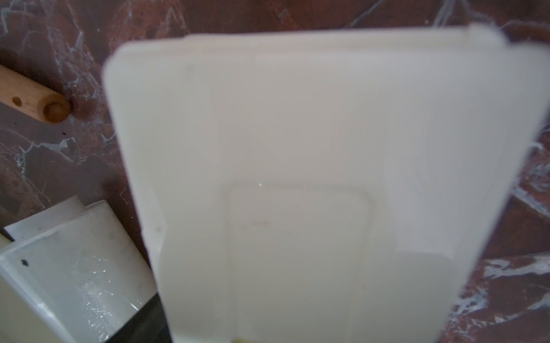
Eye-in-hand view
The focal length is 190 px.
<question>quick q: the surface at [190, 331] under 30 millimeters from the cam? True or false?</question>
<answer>False.</answer>
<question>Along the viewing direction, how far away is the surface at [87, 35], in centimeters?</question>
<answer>The depth is 13.1 centimeters.</answer>
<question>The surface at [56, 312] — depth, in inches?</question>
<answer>It's 5.3 inches away.</answer>
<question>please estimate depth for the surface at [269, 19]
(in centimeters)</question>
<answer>The surface at [269, 19] sits about 11.3 centimeters away.</answer>
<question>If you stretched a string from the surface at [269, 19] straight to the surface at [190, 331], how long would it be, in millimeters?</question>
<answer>I'd say 143 millimeters.</answer>
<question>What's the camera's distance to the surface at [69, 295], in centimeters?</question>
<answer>Depth: 13.7 centimeters.</answer>
